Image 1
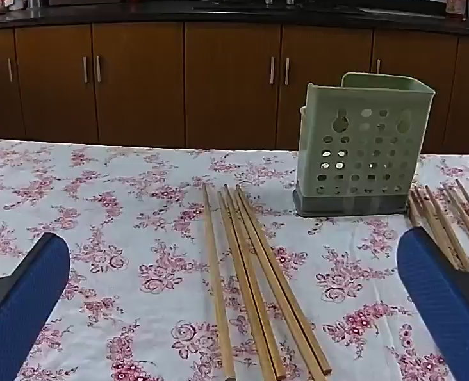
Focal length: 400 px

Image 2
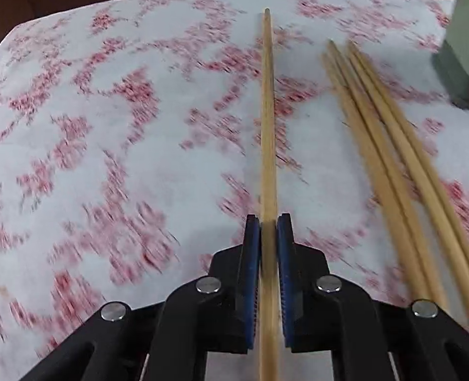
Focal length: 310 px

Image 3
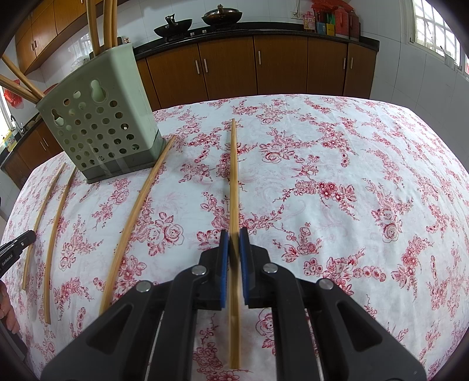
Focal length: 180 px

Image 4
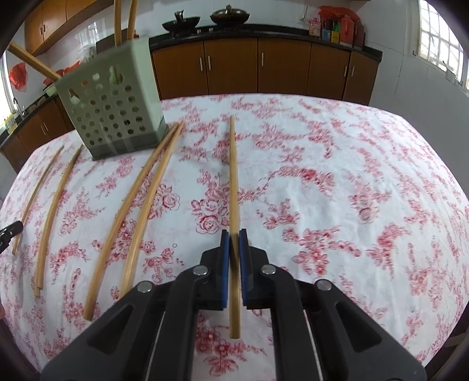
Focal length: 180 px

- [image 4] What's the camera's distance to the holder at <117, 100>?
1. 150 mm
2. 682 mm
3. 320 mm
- 1. 150 mm
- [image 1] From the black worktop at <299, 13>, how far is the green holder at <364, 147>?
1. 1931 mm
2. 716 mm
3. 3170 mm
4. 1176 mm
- 4. 1176 mm
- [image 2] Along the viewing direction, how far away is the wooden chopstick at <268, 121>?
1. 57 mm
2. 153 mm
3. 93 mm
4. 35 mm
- 2. 153 mm
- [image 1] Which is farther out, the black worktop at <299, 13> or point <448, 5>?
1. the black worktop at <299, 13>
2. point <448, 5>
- 2. point <448, 5>
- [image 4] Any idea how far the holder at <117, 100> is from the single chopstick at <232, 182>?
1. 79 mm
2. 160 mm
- 2. 160 mm
